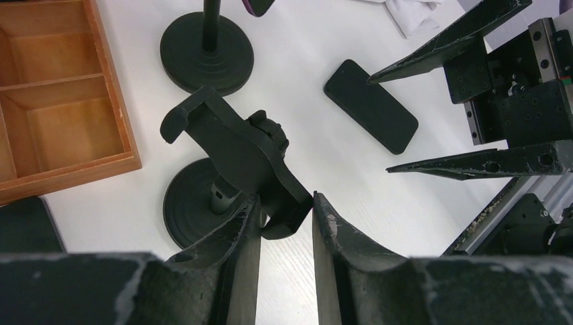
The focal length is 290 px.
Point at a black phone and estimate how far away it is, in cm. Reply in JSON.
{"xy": [370, 106], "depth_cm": 41.5}
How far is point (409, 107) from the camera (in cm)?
44.3
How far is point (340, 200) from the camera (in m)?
0.374
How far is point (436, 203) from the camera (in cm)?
41.8
